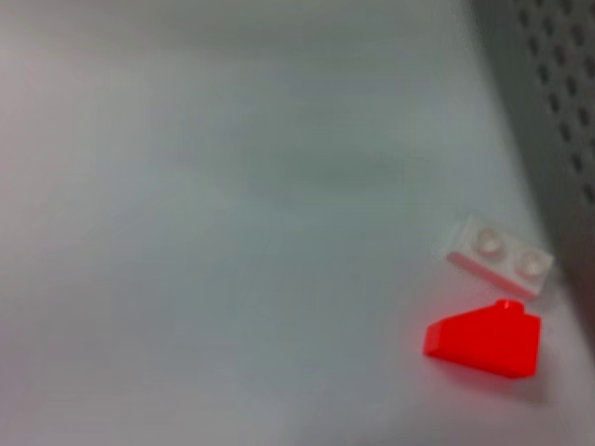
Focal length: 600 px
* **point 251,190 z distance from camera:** 21.8 cm.
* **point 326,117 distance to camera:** 22.9 cm.
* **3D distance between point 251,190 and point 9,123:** 8.7 cm.
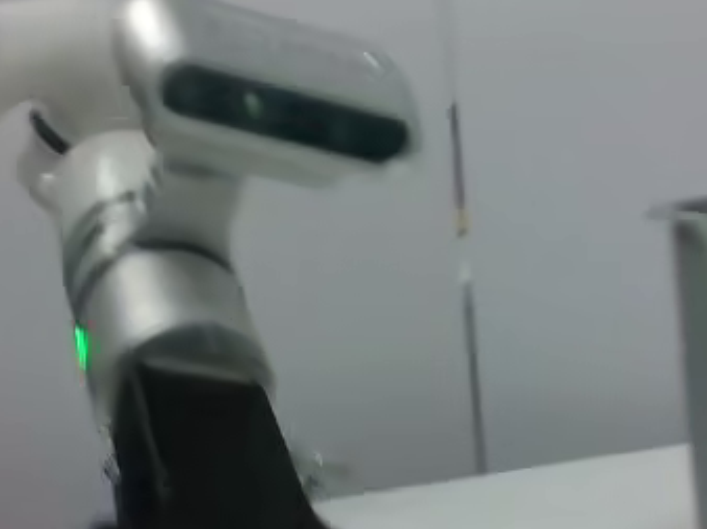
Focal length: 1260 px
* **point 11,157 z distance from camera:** 86.8 cm.
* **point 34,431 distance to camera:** 89.4 cm.
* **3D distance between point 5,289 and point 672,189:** 47.3 cm.
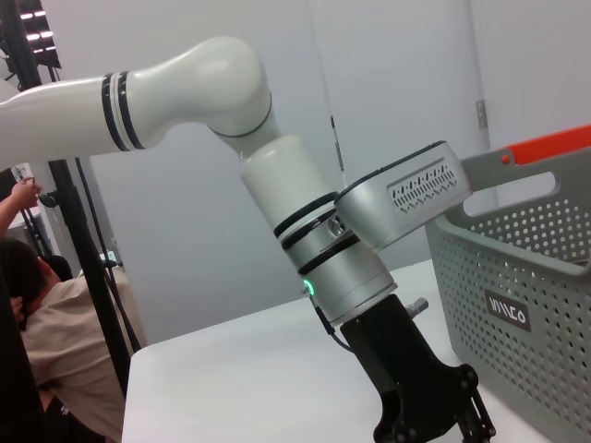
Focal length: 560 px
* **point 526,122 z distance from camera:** 82.9 cm.
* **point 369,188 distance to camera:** 36.5 cm.
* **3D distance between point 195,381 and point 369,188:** 41.5 cm.
